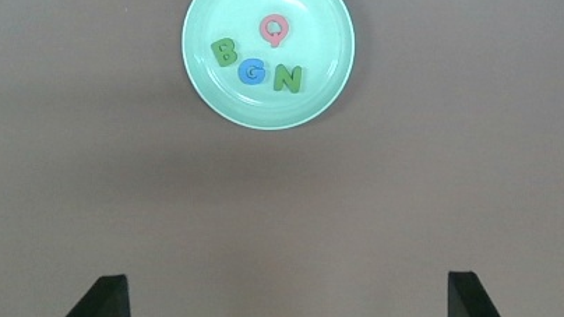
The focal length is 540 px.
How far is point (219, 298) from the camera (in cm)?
70.0
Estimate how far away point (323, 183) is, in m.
0.672
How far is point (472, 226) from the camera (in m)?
0.678
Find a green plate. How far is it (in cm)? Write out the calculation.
Position in the image: (267, 35)
Edge pixels: (182, 43), (353, 43)
Span in the image = 353 - 182 = 171 px
Physical span ~ 19.8 cm
Depth = focal length * physical span / span in the image = 540 * 19.8 / 171 = 62.5 cm
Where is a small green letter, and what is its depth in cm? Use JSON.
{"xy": [291, 80], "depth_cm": 64.6}
